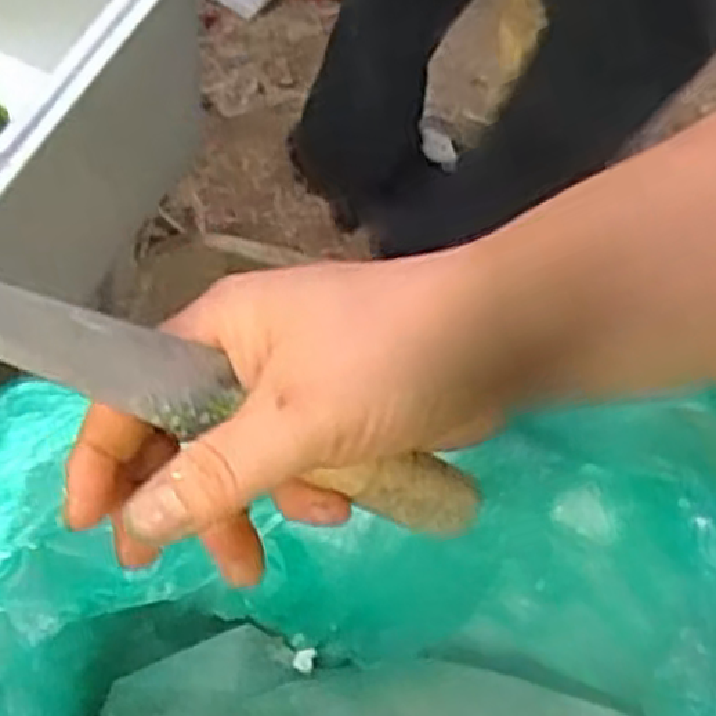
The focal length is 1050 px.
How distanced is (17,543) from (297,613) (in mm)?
161

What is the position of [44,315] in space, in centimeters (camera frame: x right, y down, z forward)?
(-8.2, -1.1, 26.9)

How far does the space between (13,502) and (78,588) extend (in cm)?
3.9

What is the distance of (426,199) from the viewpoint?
1531 millimetres

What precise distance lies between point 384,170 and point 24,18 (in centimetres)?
52.3

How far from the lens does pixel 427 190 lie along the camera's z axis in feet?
4.991

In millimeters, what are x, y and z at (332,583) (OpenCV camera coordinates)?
(-11, 99, 453)

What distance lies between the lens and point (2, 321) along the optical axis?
0.264 metres

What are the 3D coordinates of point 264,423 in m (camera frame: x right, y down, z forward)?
(-0.025, 0.018, 0.278)

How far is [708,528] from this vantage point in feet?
1.130

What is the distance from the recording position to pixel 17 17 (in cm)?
136.4

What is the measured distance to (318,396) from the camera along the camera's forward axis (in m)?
0.278

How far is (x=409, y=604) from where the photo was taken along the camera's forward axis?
45.8 cm

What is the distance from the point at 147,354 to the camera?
11.24 inches

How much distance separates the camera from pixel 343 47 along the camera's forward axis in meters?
1.399
